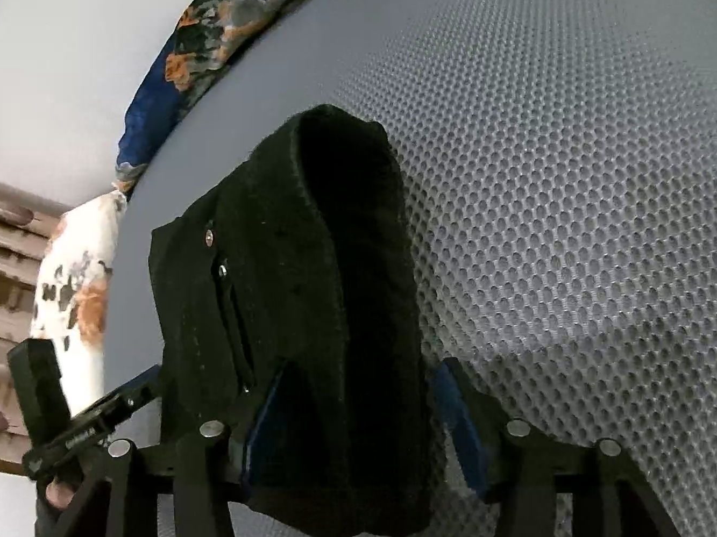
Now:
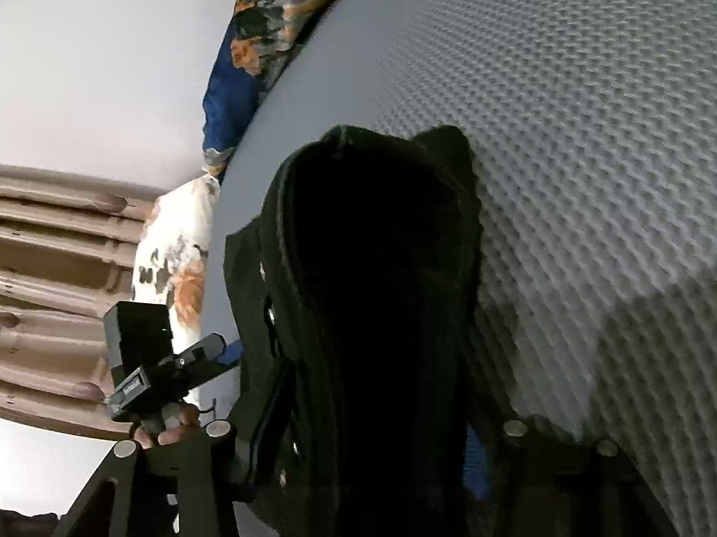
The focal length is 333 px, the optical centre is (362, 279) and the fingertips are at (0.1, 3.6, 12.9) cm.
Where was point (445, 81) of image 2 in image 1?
[368, 95]
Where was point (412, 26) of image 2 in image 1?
[340, 54]
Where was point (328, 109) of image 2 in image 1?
[250, 125]
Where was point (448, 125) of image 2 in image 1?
[376, 121]
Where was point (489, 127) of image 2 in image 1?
[402, 127]
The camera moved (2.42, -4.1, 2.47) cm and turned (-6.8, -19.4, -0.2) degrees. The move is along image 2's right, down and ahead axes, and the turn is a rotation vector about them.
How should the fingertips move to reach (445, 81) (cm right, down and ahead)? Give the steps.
Same point in image 1: (368, 95)
Lens distortion: large, but it mostly cancels out here
Without the rotation = (368, 95) rotated by (6.8, 19.4, 0.2) degrees = (493, 24)
Shift in y = 24 − 81 = -57 px
Pixels from centre = 24 − 279 = -255 px
Depth = (focal length × move down − pixels from centre × move ahead) / shift = (333 × (-4.1) − (-255) × 2.47) / (-57) = (-1365.3 − (-629.85)) / (-57) = -735.45 / (-57) = 12.9 cm
Right of the camera ≈ 3.8 cm
Down from the camera ≈ -8.9 cm
From the fingertips = (right, down, depth) − fingertips = (3.8, -8.9, 12.9) − (0.1, 3.6, 12.9) = (3.7, -12.5, 0.0) cm
Between the fingers? no
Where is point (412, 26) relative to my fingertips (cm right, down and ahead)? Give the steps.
Same point in image 1: (340, 54)
Lens distortion: too large to triangulate
Depth by eye ≈ 16.7 cm
Right of the camera ≈ 3.3 cm
Down from the camera ≈ -16.3 cm
From the fingertips = (right, down, depth) − fingertips = (3.3, -16.3, 16.7) − (0.1, 3.6, 12.9) = (3.2, -19.9, 3.8) cm
Between the fingers? no
